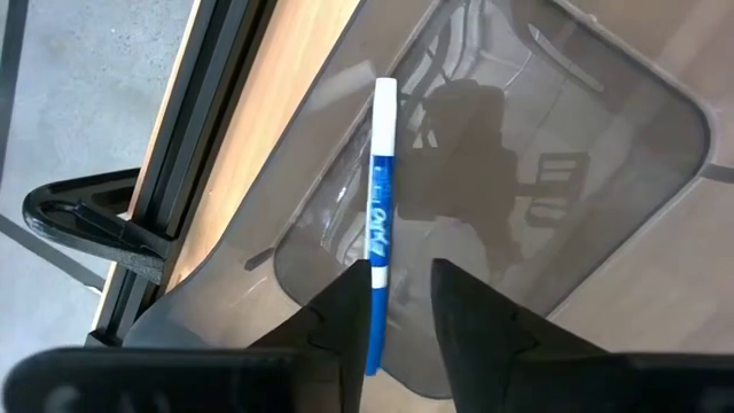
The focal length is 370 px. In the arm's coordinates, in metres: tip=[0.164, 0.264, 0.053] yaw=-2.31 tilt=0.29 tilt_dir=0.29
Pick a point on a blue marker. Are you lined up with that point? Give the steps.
Blue marker: pixel (379, 217)
Going straight down, the gripper lands at: (427, 224)
Error right in the picture ~ -0.020 m
Error up in the picture ~ 0.005 m
Picture right, in the arm's axes = (cos(yaw), sin(yaw)) = (cos(-2.31), sin(-2.31)) = (-0.674, -0.739)
Picture up, in the arm's axes = (-sin(yaw), cos(yaw)) = (0.739, -0.674)
Move = error right * picture right + error up * picture up = -0.020 * (-0.674, -0.739) + 0.005 * (0.739, -0.674) = (0.017, 0.011) m
Goal = tip + move = (0.164, 0.264) + (0.017, 0.011) = (0.181, 0.275) m
Length of the move = sqrt(0.017**2 + 0.011**2) = 0.02025 m
Lined up (within 0.02 m)? 0.02025 >= 0.02, so no
